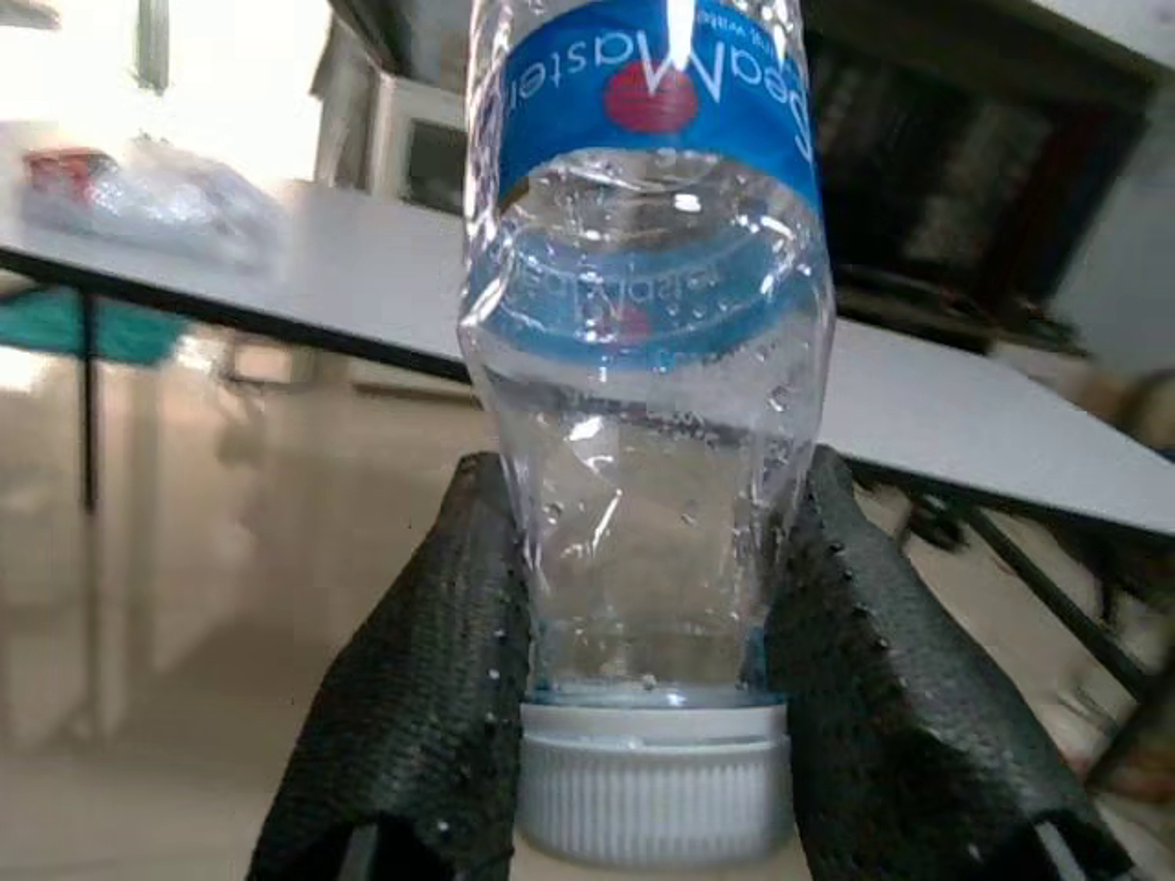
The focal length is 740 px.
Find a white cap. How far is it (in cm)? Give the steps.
Pixel: (626, 788)
Edges: (520, 787), (790, 787)
Apparent span = 790 - 520 = 270 px
Actual span ≈ 2.5 cm
Distance = focal length · actual span / apparent span = 740 · 2.5 / 270 = 6.9 cm
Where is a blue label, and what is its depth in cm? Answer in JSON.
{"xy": [621, 74], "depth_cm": 8.2}
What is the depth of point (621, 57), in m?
0.082
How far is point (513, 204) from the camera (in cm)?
8.8
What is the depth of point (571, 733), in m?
0.066
